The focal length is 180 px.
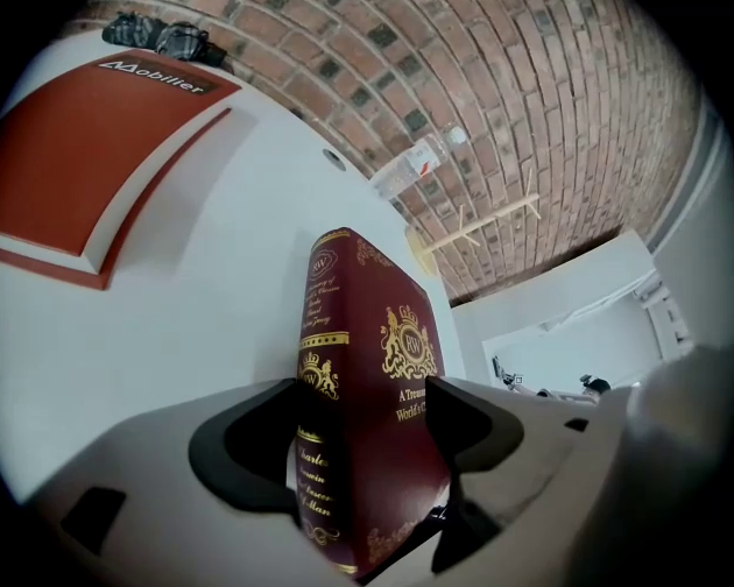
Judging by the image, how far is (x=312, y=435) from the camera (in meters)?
0.071

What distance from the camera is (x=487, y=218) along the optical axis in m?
0.364

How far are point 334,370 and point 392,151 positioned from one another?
45.8cm

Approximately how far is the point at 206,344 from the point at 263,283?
5.4cm

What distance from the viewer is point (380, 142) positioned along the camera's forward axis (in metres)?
0.325

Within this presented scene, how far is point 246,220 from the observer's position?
116mm

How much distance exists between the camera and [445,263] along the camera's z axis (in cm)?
73.6

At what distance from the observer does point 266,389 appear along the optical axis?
6.3 cm

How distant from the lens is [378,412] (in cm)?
8.7

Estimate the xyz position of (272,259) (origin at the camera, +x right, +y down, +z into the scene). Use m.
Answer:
(-0.073, -0.027, 0.124)

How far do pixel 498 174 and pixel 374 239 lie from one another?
0.446m

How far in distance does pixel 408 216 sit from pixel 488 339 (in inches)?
30.14

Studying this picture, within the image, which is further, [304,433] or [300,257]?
[300,257]

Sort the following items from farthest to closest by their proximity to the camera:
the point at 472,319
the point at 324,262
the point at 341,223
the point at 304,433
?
1. the point at 472,319
2. the point at 341,223
3. the point at 324,262
4. the point at 304,433

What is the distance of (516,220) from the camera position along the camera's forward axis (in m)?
0.516

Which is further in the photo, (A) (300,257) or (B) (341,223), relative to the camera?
(B) (341,223)

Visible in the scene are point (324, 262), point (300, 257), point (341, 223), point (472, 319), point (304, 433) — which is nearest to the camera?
point (304, 433)

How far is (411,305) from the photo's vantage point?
6.78 inches

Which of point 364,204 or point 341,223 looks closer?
point 341,223

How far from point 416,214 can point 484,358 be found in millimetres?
795

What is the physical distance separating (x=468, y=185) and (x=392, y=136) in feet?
0.850

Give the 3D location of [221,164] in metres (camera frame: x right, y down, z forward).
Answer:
(-0.128, -0.115, 0.108)

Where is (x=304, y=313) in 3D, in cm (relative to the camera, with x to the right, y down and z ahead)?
(-4.2, 1.4, 11.4)
